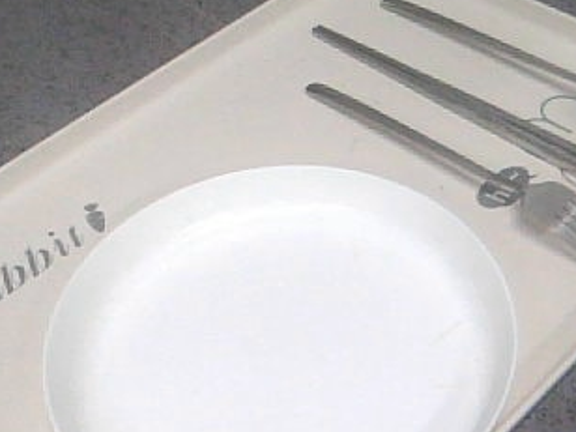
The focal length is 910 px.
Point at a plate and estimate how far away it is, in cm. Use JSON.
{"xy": [283, 343], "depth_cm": 37.4}
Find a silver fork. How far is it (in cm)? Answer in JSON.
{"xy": [554, 202], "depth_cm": 41.8}
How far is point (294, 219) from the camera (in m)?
0.417
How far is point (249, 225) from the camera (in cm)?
41.6
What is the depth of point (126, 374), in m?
0.368
